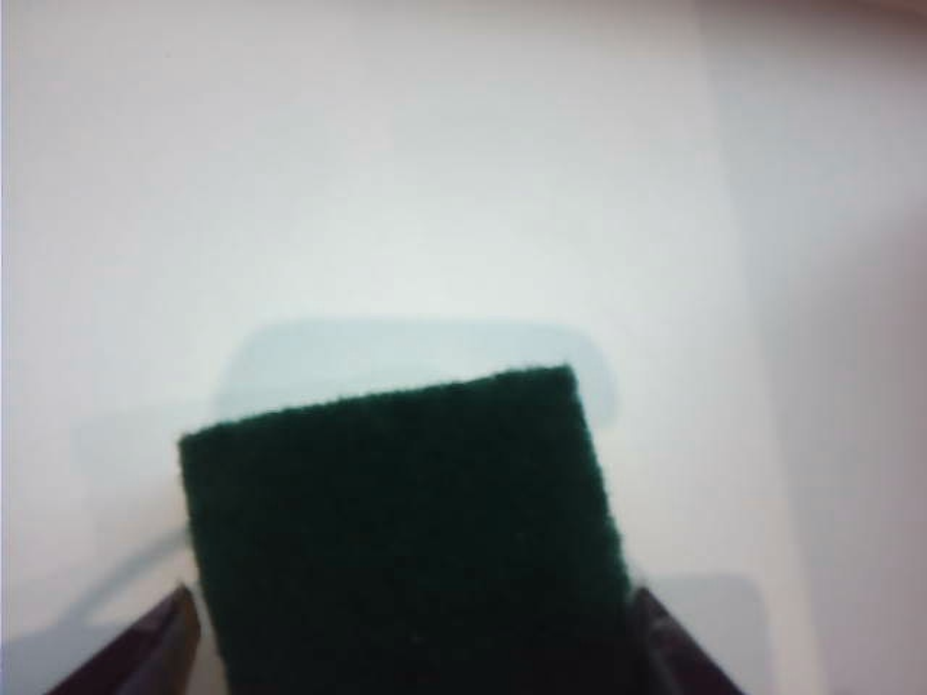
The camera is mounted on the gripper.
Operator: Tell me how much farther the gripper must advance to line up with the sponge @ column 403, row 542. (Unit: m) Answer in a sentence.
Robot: To be level with the sponge @ column 403, row 542, the gripper must still advance 0.011 m.
